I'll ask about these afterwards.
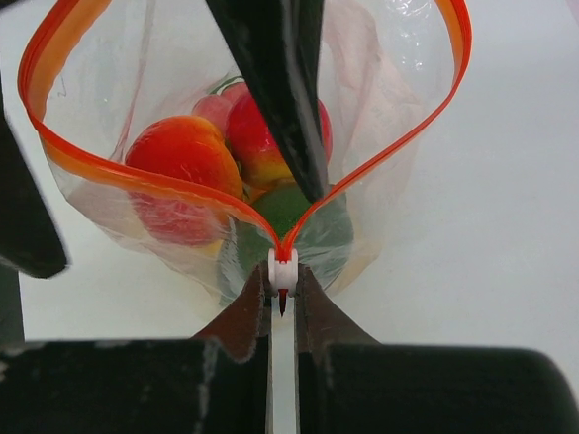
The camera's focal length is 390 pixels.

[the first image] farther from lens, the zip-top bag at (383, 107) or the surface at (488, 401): the zip-top bag at (383, 107)
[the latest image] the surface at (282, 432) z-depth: 96mm
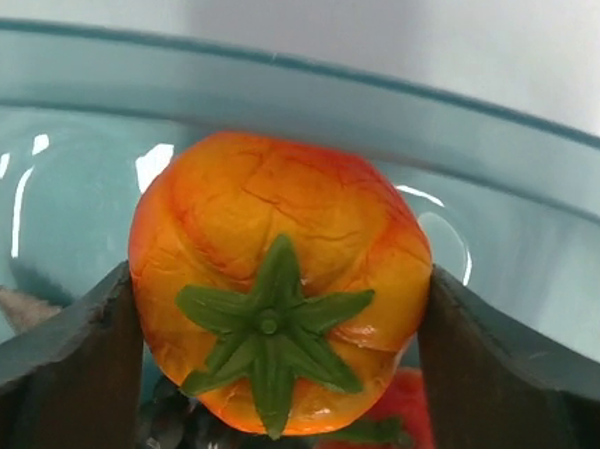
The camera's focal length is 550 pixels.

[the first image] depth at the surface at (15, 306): 303mm
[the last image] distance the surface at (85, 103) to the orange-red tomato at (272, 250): 44mm
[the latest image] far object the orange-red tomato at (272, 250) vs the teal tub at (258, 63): the orange-red tomato
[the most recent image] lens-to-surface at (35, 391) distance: 70mm
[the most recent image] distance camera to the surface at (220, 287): 113mm
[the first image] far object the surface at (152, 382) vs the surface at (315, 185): the surface at (315, 185)
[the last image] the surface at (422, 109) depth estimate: 92mm
